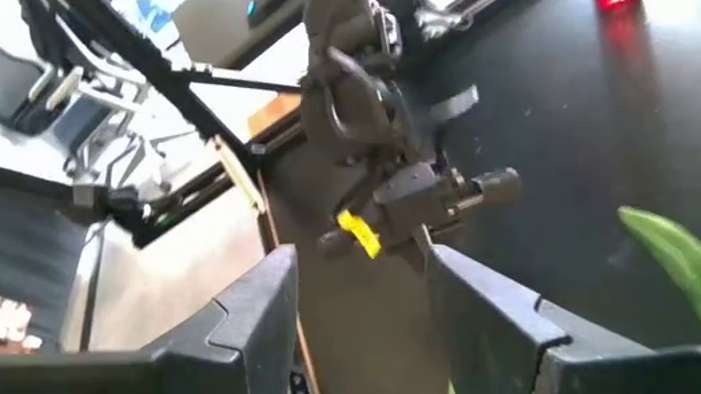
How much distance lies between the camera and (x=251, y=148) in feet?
2.571

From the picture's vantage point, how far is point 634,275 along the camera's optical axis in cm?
41.7

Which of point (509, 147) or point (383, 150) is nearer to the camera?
point (383, 150)

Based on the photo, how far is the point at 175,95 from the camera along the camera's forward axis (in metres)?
0.651

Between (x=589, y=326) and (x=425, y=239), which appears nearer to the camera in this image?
(x=589, y=326)

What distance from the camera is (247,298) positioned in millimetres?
74

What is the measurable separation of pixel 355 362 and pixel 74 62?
2.559m

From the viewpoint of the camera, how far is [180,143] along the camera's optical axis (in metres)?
2.773

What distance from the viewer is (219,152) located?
729 mm

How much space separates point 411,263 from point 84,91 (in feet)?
8.143

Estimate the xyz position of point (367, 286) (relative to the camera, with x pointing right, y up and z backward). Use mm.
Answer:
(21, -111, -546)

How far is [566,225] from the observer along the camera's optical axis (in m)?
0.474

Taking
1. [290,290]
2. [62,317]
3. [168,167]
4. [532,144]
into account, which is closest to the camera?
[290,290]

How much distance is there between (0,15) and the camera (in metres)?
2.905

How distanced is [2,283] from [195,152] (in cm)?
119.8

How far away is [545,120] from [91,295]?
103.53 inches

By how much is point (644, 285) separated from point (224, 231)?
1997mm

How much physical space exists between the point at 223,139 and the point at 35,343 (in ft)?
6.950

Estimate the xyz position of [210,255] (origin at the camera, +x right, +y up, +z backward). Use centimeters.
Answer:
(-69.6, -29.0, -212.1)

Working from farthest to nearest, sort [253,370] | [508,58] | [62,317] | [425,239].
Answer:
[62,317] > [508,58] > [425,239] > [253,370]

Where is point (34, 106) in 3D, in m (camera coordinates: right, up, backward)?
(-2.061, 0.591, -2.688)

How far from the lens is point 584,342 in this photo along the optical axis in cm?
6.3

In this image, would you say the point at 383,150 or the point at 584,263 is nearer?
the point at 383,150
